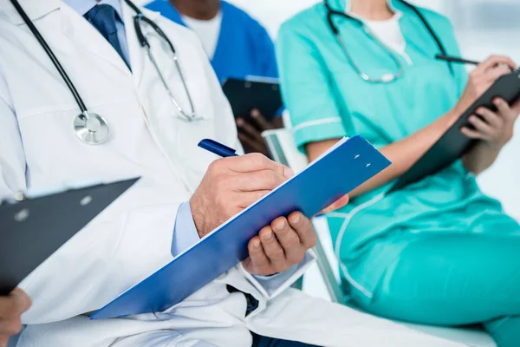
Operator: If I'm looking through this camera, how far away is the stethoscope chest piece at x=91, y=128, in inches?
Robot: 39 inches.
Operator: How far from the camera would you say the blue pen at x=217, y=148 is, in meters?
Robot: 0.93 meters.
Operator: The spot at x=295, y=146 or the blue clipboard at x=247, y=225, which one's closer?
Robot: The blue clipboard at x=247, y=225.
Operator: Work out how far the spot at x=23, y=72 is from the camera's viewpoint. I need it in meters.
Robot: 1.00 meters.
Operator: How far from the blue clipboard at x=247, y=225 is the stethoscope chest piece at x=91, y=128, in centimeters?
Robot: 24 centimeters.
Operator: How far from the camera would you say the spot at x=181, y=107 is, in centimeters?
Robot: 111 centimeters.
